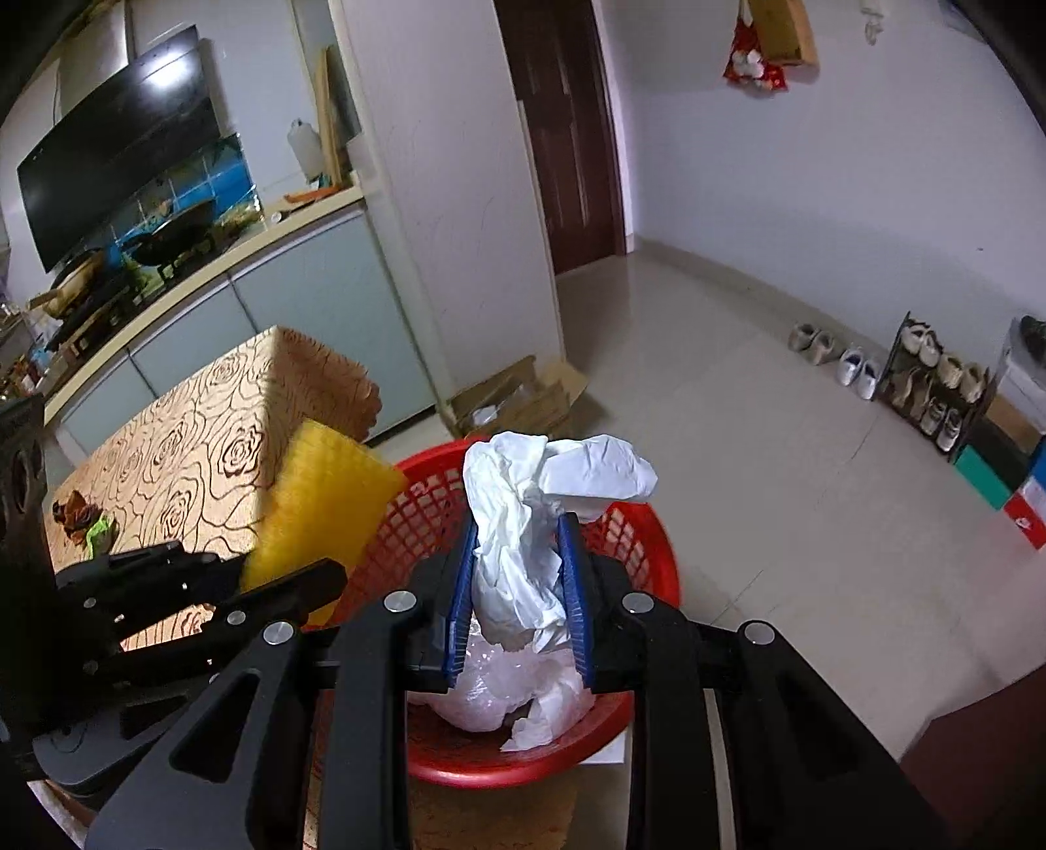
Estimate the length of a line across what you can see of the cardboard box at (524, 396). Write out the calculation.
True size ≈ 29.3 cm
Opposite edges: (455, 396), (577, 397)
Size in pixels = sqrt((577 - 455)^2 + (397 - 396)^2) = 122 px
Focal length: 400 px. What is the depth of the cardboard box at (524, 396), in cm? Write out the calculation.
Distance from the camera = focal length * true size / size in pixels = 400 * 29.3 / 122 = 96.1 cm
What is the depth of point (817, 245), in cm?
110.6
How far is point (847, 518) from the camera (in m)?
0.762
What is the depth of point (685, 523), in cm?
88.4
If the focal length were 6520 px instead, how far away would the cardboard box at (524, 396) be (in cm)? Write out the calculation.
Distance from the camera = focal length * true size / size in pixels = 6520 * 29.3 / 122 = 1565.9 cm
